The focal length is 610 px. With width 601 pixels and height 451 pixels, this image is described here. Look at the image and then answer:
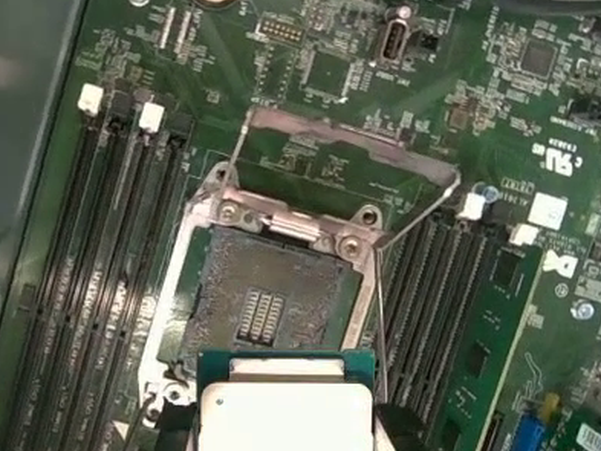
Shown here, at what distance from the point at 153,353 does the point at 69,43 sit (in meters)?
0.116

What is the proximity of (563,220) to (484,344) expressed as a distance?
0.060m

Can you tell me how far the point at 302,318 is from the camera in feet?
0.750

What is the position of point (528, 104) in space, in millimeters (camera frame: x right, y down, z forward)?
(85, -46, 233)

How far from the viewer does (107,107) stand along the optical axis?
0.204 meters

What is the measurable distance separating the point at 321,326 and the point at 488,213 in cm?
7.3

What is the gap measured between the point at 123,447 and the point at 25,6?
16.1 cm

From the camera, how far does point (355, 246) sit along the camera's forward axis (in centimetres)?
22.4

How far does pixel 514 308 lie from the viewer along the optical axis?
213mm

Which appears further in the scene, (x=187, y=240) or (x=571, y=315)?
(x=571, y=315)

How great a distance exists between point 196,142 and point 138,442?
11.5 cm

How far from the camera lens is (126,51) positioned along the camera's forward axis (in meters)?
0.208

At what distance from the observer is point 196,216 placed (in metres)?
0.218

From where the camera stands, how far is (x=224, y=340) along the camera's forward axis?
0.737ft

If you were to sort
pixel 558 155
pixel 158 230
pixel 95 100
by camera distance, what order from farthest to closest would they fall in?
pixel 558 155 > pixel 158 230 > pixel 95 100

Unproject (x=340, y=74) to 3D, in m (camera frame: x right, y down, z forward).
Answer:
(0.014, -0.055, 0.221)

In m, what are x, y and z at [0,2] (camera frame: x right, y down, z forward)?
(-0.070, -0.053, 0.134)

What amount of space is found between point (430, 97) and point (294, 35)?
55mm

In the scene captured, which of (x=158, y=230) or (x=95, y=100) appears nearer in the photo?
(x=95, y=100)

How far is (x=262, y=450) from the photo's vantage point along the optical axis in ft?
0.495

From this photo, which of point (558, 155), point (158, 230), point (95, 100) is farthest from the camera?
point (558, 155)

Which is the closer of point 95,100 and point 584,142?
point 95,100

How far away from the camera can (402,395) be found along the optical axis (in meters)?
0.238
